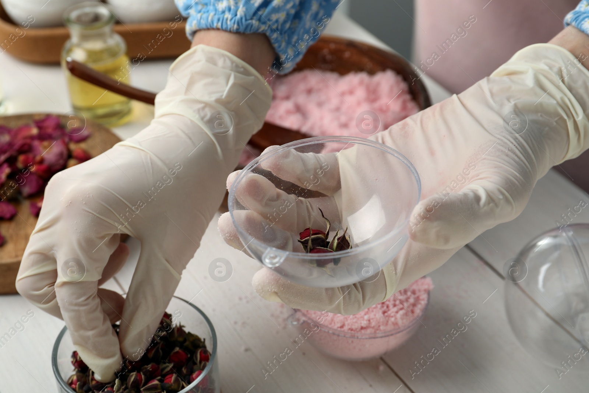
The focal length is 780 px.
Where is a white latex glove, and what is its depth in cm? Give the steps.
Location: (141, 208)
Edges: (68, 328), (238, 59)
Apparent size = sqrt((238 - 68)^2 + (328 - 59)^2) = 318 px
Real size ≈ 17.3 cm
Distance = focal length * real size / apparent size = 780 * 17.3 / 318 = 42.4 cm
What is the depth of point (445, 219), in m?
0.364
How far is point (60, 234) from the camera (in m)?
0.411
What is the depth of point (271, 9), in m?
0.492
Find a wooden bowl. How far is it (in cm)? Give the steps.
Location: (343, 65)
Edges: (253, 138), (397, 55)
Apparent size = sqrt((397 - 253)^2 + (138 - 55)^2) = 166 px
Real size ≈ 13.3 cm
Distance = focal length * real size / apparent size = 780 * 13.3 / 166 = 62.5 cm
